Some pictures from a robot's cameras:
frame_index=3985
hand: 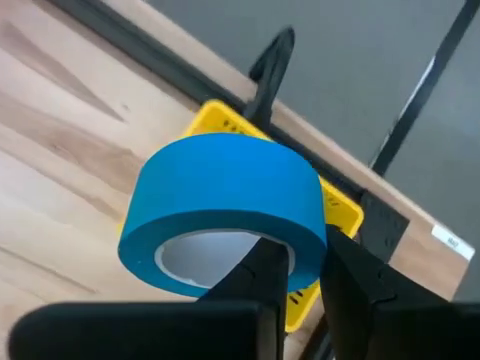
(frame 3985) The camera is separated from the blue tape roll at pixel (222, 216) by 0.077 meters.
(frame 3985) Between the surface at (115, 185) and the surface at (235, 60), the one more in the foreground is the surface at (115, 185).
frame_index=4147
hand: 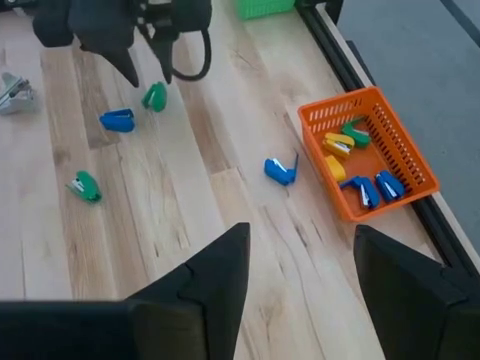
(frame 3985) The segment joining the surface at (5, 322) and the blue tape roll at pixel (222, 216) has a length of 0.269 meters.
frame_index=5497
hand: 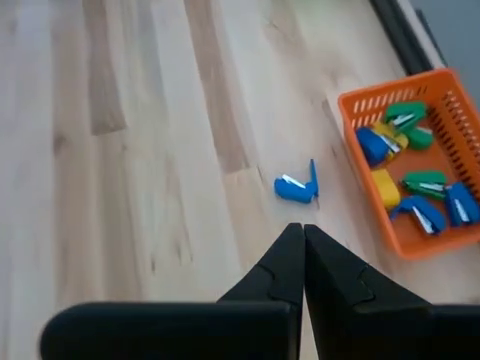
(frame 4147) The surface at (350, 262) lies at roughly 0.363 meters from the camera.
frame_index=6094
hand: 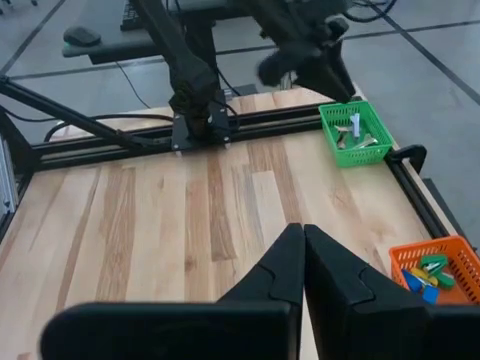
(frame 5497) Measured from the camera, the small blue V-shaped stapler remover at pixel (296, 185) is 0.307 meters away.
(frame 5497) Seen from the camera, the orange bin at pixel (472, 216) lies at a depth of 0.267 meters.
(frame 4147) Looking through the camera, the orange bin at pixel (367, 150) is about 0.416 meters away.
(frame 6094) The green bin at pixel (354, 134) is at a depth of 0.669 meters.
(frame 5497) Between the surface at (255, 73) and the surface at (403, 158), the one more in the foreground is the surface at (403, 158).
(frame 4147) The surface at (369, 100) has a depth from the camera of 0.402 meters.
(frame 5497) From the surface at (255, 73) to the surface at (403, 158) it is 0.189 meters.
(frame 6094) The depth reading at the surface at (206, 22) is 0.980 meters.
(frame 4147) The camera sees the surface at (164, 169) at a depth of 0.421 meters.
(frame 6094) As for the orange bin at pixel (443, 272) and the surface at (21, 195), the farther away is the surface at (21, 195).
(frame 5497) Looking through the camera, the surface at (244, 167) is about 0.338 meters away.
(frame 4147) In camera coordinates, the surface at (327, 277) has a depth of 0.357 meters.
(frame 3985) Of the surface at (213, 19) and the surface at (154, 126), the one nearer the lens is the surface at (154, 126).
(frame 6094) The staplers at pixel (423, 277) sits 0.436 meters from the camera.
